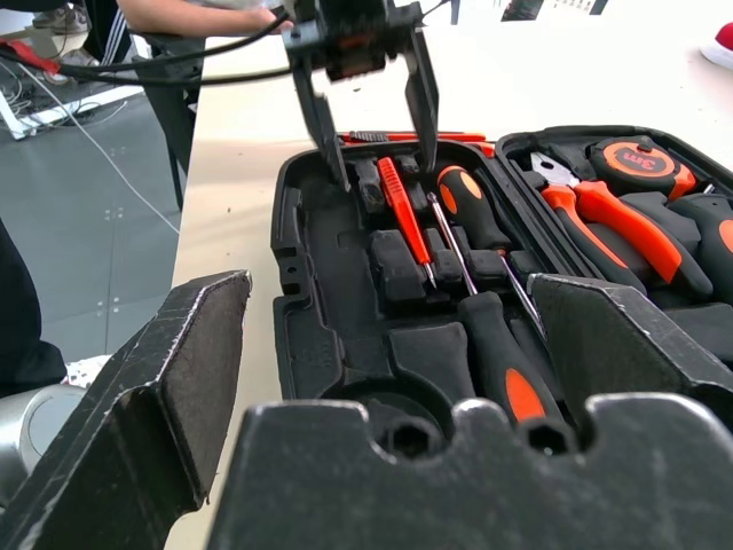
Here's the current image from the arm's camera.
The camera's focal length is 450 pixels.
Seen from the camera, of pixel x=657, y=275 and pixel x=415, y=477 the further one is pixel x=657, y=275.
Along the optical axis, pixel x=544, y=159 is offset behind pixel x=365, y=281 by 71 millimeters.
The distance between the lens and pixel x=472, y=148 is 313 millimeters.
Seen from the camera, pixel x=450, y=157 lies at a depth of 319 millimeters.
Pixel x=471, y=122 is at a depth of 413 millimeters.
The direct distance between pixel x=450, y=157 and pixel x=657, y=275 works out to 150 millimeters.
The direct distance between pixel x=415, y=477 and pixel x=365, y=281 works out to 197 millimeters.
